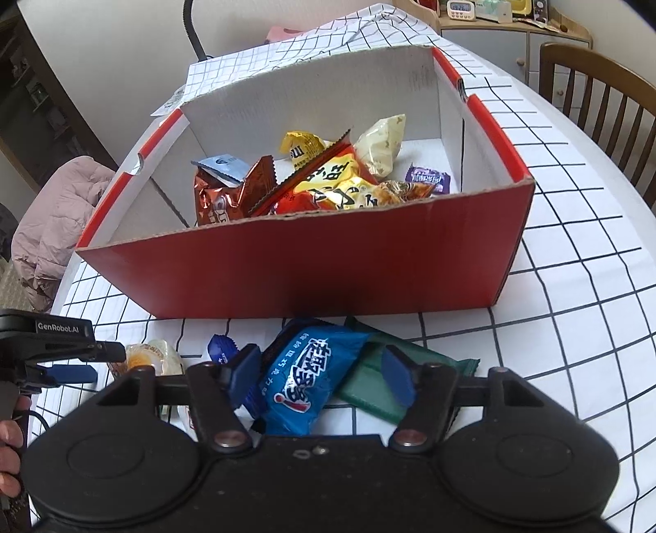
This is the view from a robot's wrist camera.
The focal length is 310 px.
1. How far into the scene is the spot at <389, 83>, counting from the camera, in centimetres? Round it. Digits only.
25
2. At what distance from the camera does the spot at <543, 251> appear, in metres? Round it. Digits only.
0.19
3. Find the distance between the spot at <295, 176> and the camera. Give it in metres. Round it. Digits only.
0.21
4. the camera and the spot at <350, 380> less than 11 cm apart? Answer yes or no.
no
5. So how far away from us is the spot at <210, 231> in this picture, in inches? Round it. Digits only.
5
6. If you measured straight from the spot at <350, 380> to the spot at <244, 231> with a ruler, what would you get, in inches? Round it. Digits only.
4
